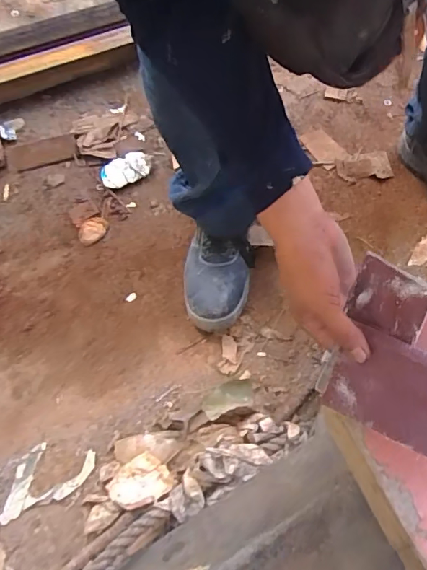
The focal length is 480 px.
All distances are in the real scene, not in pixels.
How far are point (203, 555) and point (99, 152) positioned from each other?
0.756m

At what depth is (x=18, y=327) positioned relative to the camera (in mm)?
900

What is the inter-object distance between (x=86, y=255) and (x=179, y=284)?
0.191 meters

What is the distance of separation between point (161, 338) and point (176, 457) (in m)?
0.190

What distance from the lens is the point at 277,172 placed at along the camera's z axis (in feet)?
1.313

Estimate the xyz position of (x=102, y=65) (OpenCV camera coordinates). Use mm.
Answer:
(-254, -516, 1123)

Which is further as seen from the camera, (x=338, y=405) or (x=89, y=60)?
(x=89, y=60)

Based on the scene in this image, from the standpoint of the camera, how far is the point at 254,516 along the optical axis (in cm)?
61.1

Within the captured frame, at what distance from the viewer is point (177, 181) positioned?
790 mm

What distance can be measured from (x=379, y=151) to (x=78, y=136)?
63.8 centimetres

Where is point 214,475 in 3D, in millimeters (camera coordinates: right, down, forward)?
(8, 256, 715)

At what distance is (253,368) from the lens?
81.3 cm

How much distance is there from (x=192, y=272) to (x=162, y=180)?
0.255 m

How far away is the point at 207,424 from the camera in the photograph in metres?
0.781

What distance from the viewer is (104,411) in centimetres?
81.7

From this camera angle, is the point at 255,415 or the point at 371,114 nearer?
the point at 255,415

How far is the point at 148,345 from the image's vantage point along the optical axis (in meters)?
0.859

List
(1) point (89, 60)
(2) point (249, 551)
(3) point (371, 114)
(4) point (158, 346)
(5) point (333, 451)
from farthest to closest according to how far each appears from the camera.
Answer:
(1) point (89, 60) → (3) point (371, 114) → (4) point (158, 346) → (5) point (333, 451) → (2) point (249, 551)

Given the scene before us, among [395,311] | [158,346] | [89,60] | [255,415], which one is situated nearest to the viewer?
[395,311]

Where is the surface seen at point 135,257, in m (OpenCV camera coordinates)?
(-0.138, -0.058, 0.931)

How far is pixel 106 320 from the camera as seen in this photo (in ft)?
2.913

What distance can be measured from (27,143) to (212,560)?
2.860ft
